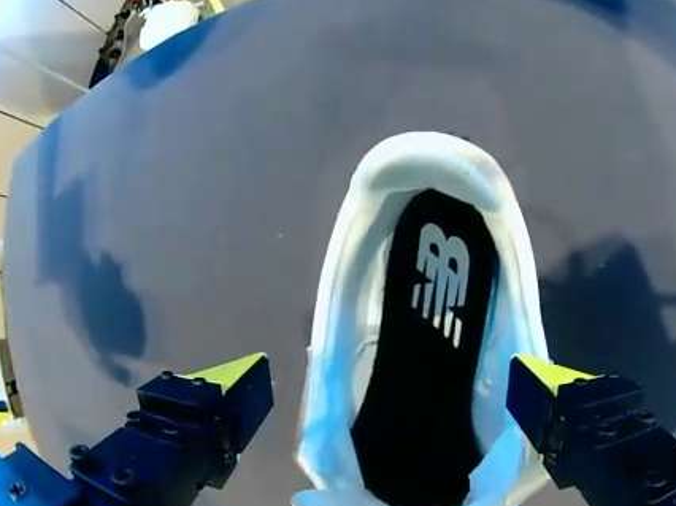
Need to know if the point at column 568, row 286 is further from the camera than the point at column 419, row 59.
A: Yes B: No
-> B: No
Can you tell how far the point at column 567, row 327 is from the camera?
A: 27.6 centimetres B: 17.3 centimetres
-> B: 17.3 centimetres
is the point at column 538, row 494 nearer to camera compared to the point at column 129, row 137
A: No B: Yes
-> B: Yes
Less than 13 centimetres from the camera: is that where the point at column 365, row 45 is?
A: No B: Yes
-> A: No
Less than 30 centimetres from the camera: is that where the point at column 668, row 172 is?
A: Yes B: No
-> A: Yes
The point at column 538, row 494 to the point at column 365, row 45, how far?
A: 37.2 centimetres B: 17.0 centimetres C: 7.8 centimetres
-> A: 37.2 centimetres
